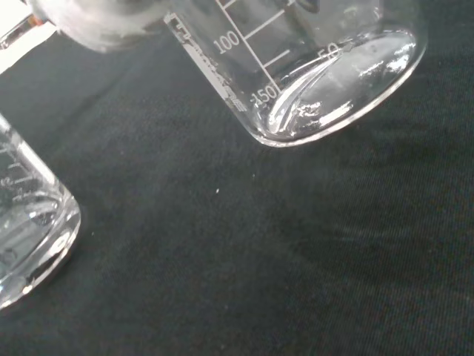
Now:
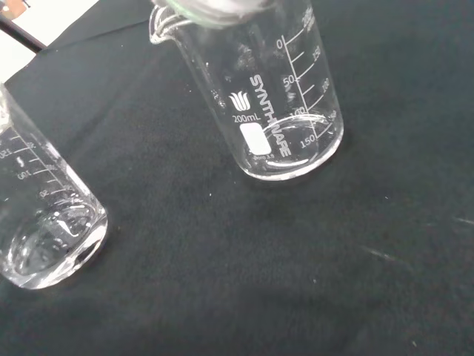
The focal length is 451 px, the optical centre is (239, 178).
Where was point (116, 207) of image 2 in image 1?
[96, 203]
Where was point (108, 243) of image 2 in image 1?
[75, 255]
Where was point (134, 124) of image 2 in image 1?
[139, 97]
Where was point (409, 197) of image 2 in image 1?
out of view
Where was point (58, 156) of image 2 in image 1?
[5, 132]
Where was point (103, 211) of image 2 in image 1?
[73, 206]
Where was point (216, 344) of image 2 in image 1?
out of view
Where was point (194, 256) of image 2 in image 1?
[182, 286]
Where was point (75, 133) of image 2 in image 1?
[72, 109]
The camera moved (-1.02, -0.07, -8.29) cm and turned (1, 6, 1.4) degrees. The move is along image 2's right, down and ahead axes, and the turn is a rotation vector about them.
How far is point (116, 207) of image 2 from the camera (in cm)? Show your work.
Match in image 1: (96, 203)
Lens distortion: small
With the camera's turn undone = (96, 203) rotated by (-1, -6, -1.4) degrees = (43, 216)
Parallax in x = 43 - 116 = -73 px
Pixels from centre = 43 - 239 = -196 px
Depth = (focal length · move right - pixels from centre · move ahead) / parallax = (451 · (-1.02) - (-196) · (-8.29)) / (-73) = (-460.02 - 1624.84) / (-73) = -2084.86 / (-73) = 28.6 cm
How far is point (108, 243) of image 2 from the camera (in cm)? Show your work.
Match in image 1: (75, 255)
Lens distortion: small
With the camera's turn undone = (75, 255) rotated by (-1, -6, -1.4) degrees = (21, 272)
Parallax in x = 21 - 108 = -87 px
Pixels from centre = 21 - 239 = -218 px
Depth = (focal length · move right - pixels from centre · move ahead) / parallax = (451 · (-1.02) - (-218) · (-8.29)) / (-87) = (-460.02 - 1807.22) / (-87) = -2267.24 / (-87) = 26.1 cm
